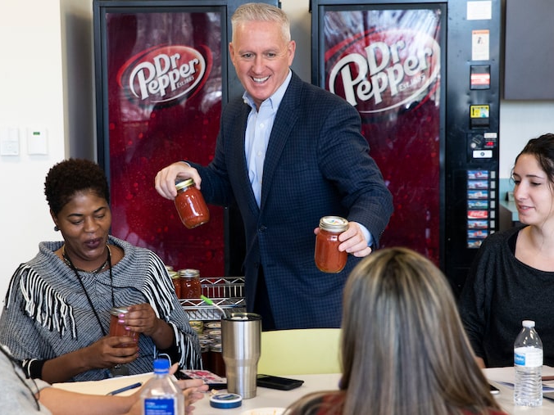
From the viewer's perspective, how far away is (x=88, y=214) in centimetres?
215

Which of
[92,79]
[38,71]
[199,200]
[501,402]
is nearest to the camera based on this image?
[501,402]

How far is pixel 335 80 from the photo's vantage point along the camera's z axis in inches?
140

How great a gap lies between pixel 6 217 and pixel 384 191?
6.49 feet

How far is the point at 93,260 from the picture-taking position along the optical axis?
2.21 m

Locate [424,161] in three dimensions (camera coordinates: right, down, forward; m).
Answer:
(0.68, -0.21, 3.55)

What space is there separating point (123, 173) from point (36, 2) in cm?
85

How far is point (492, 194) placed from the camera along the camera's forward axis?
3.52 metres

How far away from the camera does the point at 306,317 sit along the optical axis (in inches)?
90.4

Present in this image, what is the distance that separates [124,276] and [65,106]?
1.52 metres

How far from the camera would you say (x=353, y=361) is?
1.05 metres

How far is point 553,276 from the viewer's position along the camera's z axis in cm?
215

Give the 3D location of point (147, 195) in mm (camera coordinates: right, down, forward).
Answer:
(-614, -58, 3609)

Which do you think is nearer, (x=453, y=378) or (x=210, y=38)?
(x=453, y=378)

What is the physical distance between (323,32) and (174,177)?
161 centimetres

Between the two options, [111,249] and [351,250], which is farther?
[111,249]

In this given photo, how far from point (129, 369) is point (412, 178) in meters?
1.86

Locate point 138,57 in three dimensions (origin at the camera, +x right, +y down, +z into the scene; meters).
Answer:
(-0.64, -0.70, 3.55)

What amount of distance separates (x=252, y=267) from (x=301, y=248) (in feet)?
0.60

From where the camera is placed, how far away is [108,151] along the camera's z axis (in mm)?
3585

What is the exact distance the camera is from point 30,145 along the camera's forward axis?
11.2ft

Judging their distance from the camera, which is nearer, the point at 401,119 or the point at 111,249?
the point at 111,249

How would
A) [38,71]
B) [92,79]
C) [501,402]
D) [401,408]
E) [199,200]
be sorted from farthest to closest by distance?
[92,79] > [38,71] > [199,200] > [501,402] > [401,408]
